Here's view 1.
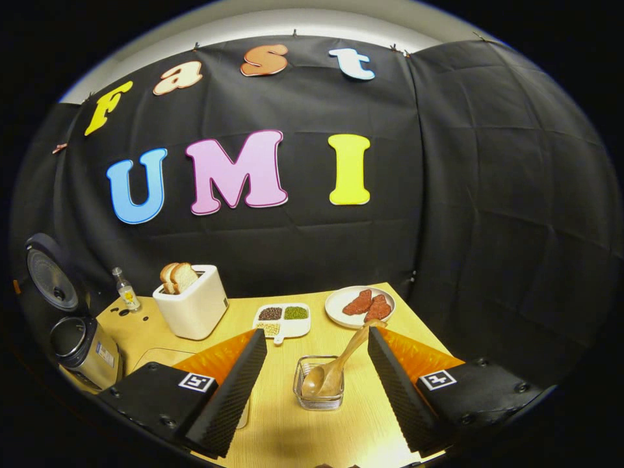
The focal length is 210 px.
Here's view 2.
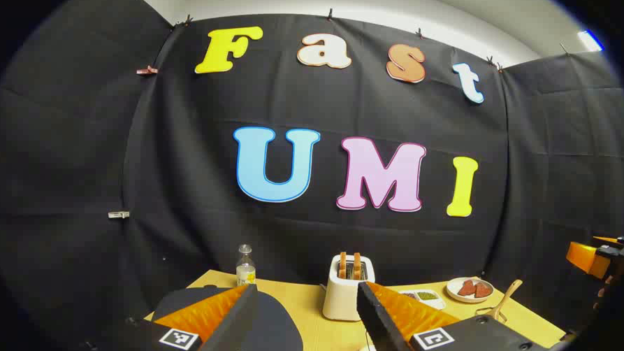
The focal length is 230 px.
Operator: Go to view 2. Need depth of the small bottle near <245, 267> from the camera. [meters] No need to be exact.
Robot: It's roughly 0.63 m from the lens.
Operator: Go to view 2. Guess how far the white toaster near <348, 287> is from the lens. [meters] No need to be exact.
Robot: Roughly 0.48 m.
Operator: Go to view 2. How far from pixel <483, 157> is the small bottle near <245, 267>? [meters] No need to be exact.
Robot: That's roughly 1.04 m.
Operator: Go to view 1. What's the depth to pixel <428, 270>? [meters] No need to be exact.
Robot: Its depth is about 0.82 m.
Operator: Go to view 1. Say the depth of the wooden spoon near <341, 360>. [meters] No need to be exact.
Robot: The wooden spoon near <341, 360> sits about 0.26 m away.
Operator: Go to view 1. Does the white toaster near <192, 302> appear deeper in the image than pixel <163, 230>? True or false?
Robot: False
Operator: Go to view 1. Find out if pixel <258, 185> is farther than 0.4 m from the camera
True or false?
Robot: True
